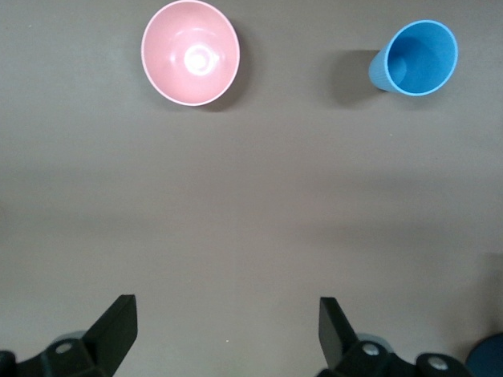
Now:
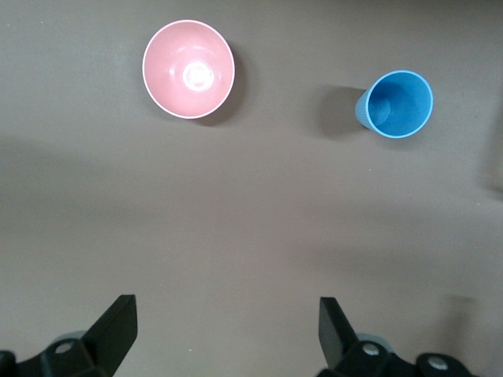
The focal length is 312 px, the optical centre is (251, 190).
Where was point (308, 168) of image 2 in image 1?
[326, 141]
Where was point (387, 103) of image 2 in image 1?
[403, 61]
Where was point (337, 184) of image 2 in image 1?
[358, 154]
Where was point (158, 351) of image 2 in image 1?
[195, 346]
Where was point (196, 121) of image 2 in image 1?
[203, 108]
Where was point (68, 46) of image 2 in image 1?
[61, 47]
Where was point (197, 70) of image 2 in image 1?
[199, 54]
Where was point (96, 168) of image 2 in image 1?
[108, 170]
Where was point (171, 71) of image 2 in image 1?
[171, 58]
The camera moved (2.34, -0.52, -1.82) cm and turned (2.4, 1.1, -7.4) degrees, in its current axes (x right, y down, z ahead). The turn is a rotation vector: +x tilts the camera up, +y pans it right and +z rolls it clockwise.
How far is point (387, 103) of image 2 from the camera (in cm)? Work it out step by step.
Same point in image 1: (403, 61)
Lens distortion: small
Without the rotation = (403, 61) rotated by (-2.4, -1.1, 7.4) degrees = (408, 97)
Parallax in x = 408 - 387 = 21 px
Pixels from centre = 408 - 251 = 157 px
Depth = (focal length × move right - pixels from centre × move ahead) / parallax = (312 × 2.34 - 157 × (-1.82)) / 21 = (730.08 - (-285.74)) / 21 = 1015.82 / 21 = 48.4 cm
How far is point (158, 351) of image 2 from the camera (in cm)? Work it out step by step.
Same point in image 1: (195, 346)
Lens distortion: small
Without the rotation = (195, 346) rotated by (-2.4, -1.1, 7.4) degrees = (166, 354)
Parallax in x = 166 - 158 = 8 px, too small to triangulate
Depth ≈ 60.0 cm
